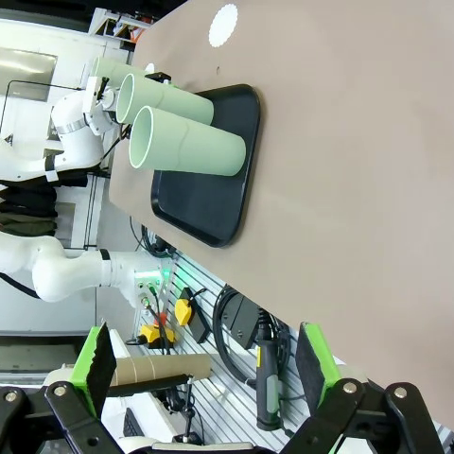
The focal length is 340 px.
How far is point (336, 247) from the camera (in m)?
0.361
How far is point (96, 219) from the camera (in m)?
4.405
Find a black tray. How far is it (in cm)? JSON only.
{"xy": [200, 203], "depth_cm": 61.9}
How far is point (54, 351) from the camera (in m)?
5.035
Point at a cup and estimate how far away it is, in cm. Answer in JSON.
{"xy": [168, 141], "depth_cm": 43.1}
